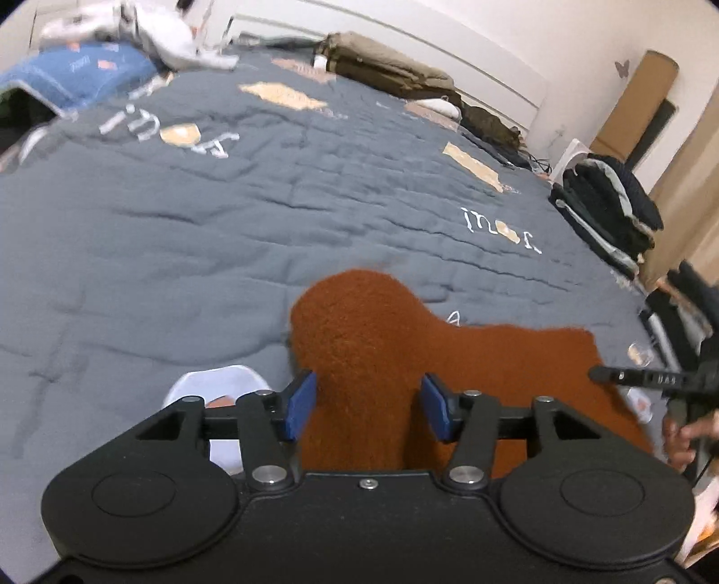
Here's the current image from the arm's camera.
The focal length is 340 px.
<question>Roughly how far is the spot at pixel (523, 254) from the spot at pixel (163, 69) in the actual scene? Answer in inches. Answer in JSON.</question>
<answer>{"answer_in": 36.9}</answer>
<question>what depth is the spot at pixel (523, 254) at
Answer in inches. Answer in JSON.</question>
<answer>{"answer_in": 20.7}</answer>
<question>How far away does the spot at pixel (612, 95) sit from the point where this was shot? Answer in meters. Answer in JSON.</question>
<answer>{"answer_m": 1.494}</answer>
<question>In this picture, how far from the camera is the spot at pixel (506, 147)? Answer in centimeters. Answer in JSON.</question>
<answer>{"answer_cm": 123.9}</answer>
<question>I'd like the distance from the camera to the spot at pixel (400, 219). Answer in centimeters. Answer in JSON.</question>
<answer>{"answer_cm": 41.5}</answer>
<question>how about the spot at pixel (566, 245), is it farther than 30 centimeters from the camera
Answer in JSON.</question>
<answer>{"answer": true}</answer>
